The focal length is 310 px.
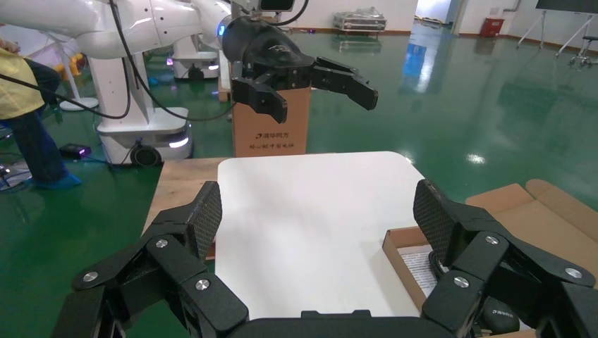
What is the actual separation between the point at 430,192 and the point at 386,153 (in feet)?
2.803

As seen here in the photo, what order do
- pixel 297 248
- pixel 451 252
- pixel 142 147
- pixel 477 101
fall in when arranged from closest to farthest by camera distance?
pixel 451 252 → pixel 297 248 → pixel 142 147 → pixel 477 101

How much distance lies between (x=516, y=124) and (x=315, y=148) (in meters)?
2.235

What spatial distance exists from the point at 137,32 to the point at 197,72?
461.7 cm

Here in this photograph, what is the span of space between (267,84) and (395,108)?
3561 mm

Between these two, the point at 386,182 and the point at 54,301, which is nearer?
the point at 386,182

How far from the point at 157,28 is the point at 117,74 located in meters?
1.689

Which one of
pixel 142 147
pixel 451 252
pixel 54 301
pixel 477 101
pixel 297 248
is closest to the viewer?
pixel 451 252

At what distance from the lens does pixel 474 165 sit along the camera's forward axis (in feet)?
8.551

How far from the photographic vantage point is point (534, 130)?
10.379 feet

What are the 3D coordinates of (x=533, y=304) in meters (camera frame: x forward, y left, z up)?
(0.092, -0.070, -0.040)

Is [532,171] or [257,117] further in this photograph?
[532,171]

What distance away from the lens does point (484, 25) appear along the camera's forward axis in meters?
6.967

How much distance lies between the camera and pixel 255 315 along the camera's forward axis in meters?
0.511

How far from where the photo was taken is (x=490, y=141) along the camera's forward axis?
297.3 cm

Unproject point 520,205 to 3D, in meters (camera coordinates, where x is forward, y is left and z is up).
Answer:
(0.644, -0.465, -0.069)

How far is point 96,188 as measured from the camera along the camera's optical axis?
218.3 centimetres

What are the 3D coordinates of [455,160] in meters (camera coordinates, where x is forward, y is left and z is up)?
(2.678, -1.354, 0.108)

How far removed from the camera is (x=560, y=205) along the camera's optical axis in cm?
62.1

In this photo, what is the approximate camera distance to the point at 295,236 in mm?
668

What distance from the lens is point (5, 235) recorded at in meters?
1.798

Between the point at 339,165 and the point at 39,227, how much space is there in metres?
1.978

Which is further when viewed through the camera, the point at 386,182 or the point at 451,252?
the point at 386,182
